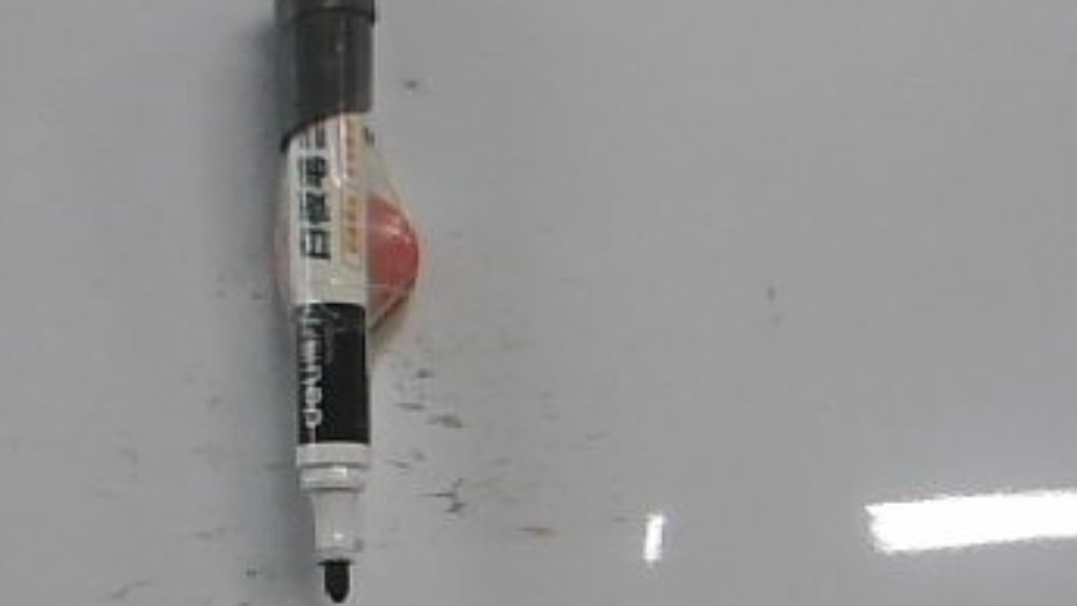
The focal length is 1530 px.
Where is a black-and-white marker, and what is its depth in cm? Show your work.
Pixel: (329, 238)
Opposite edges: (278, 257), (369, 254)
Size in pixels = sqrt((369 - 278)^2 + (257 - 254)^2) = 91 px
Physical size: about 1.8 cm
Depth = focal length * physical size / size in pixels = 1530 * 1.8 / 91 = 30.3 cm
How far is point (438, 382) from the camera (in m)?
0.330
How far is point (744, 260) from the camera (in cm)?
33.4
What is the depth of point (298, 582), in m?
0.324
